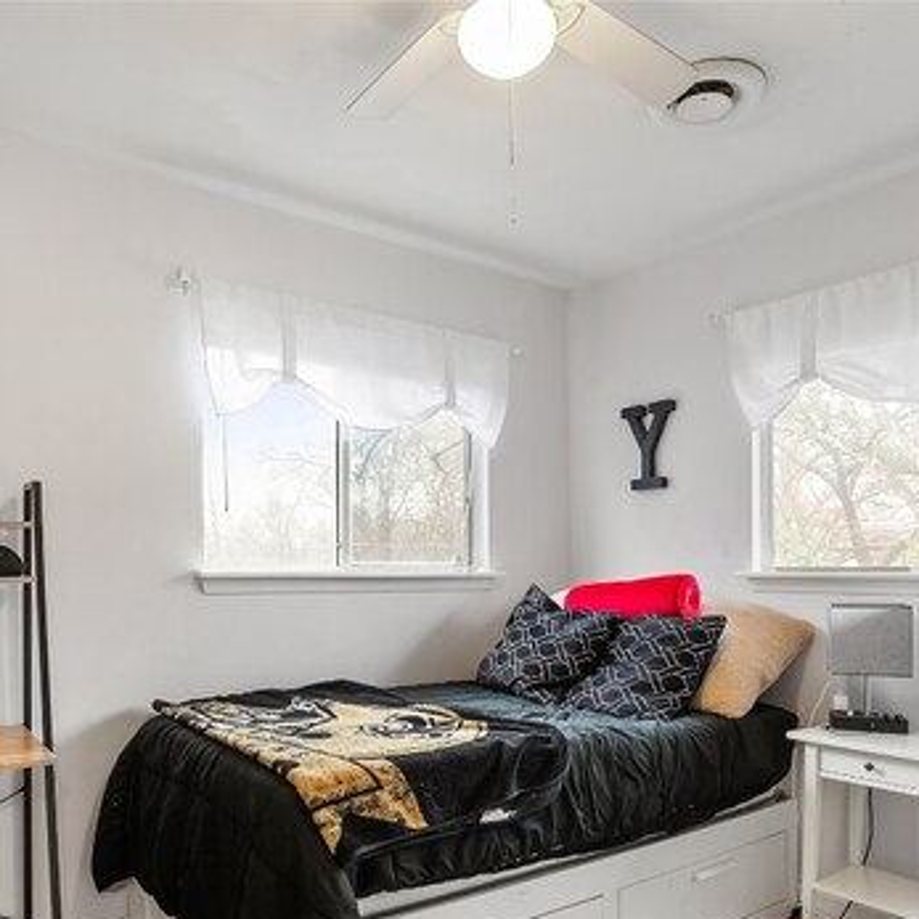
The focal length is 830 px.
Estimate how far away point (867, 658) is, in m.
2.553
